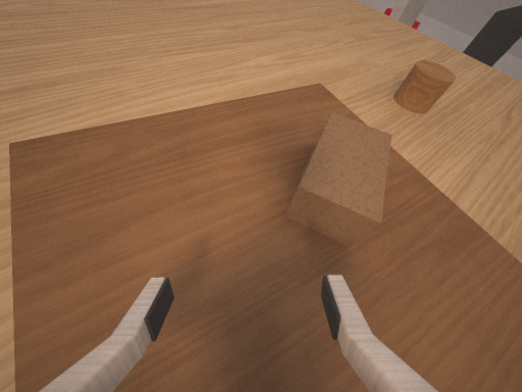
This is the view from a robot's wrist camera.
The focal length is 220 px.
What's the distance to the box at (344, 181) from the camera position?

151 millimeters

the depth at point (303, 351)?

128 millimeters

camera to the cylinder at (423, 86) distance pls

275 millimeters

farther from camera: point (119, 159) or point (368, 279)?

point (119, 159)

